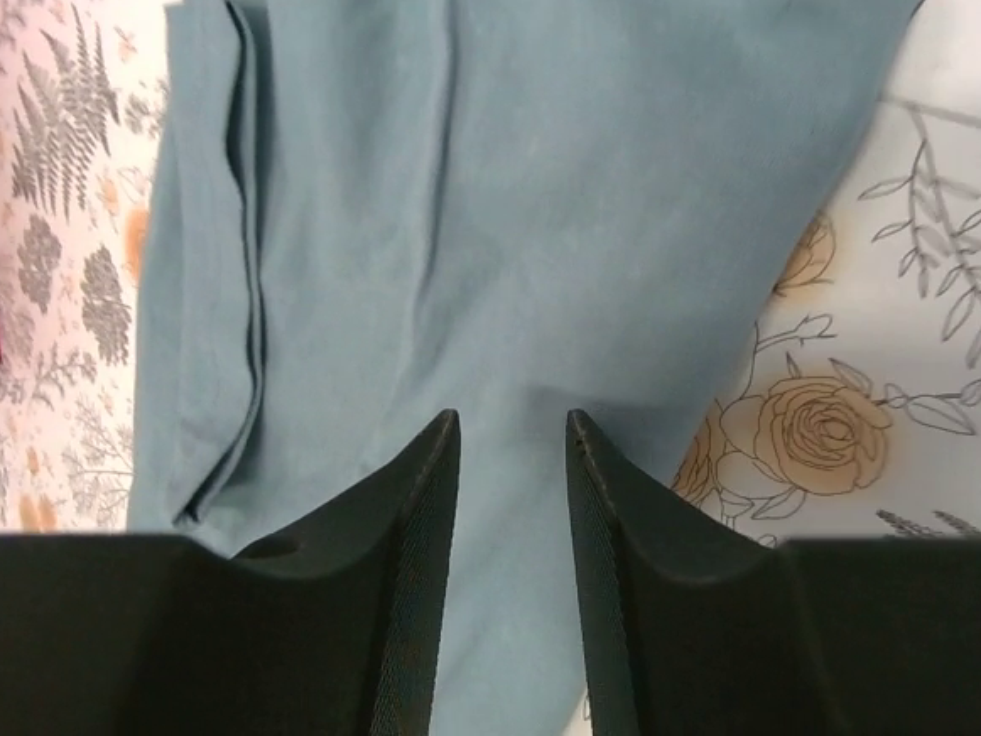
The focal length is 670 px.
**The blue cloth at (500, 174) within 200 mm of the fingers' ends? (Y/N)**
Y.

